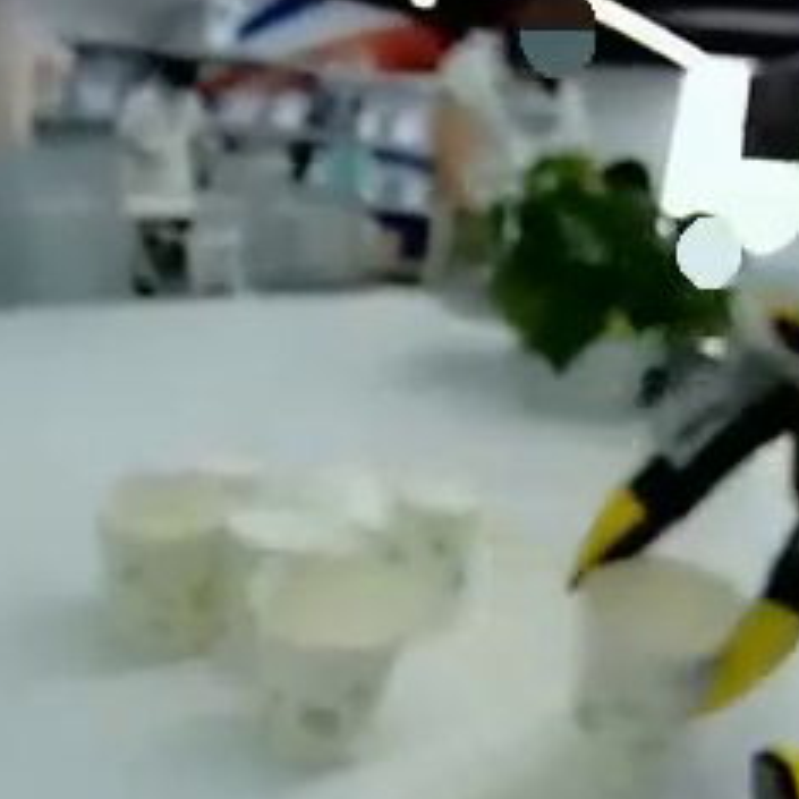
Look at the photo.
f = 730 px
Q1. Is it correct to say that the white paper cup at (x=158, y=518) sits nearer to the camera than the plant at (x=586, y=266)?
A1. Yes.

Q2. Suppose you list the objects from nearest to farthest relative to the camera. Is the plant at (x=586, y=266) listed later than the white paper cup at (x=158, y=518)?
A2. Yes.

